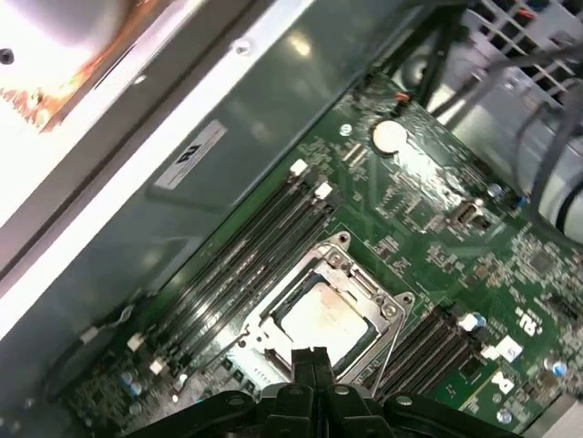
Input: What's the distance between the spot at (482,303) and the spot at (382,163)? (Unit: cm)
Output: 10.8 cm
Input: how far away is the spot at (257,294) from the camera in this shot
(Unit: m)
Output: Somewhere near 0.233 m.
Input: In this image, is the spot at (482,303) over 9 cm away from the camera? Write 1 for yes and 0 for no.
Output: 1
